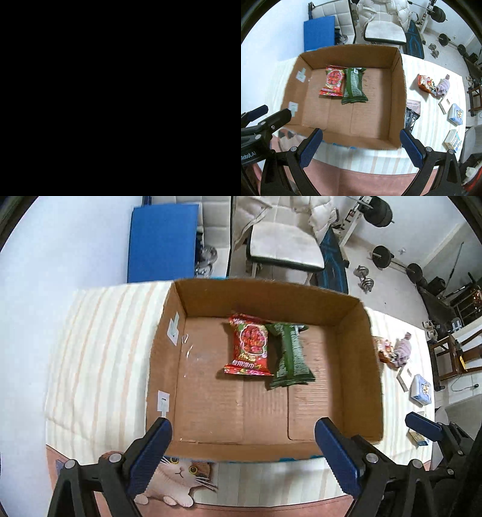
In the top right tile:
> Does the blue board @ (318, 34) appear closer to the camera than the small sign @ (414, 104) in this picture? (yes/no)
no
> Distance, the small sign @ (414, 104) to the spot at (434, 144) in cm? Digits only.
18.7
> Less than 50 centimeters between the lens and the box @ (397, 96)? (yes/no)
yes
